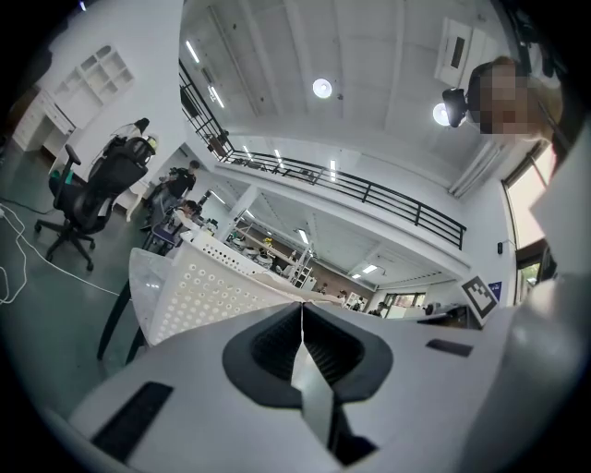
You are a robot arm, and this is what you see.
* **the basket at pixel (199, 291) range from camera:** 0.2 m.
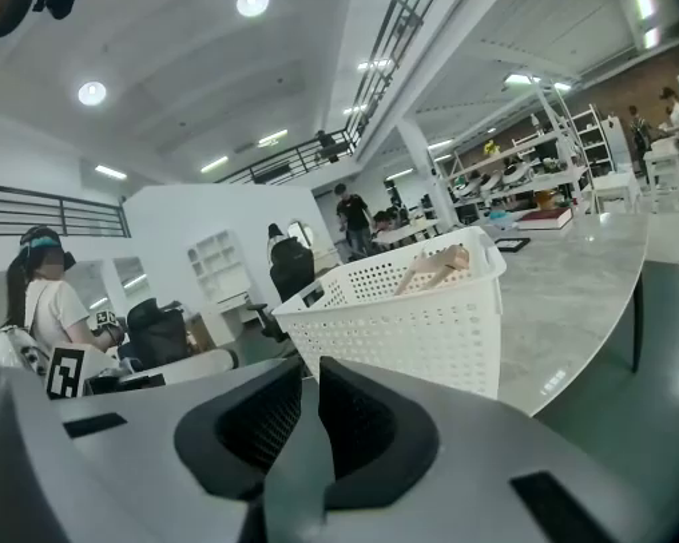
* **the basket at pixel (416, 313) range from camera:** 0.2 m.
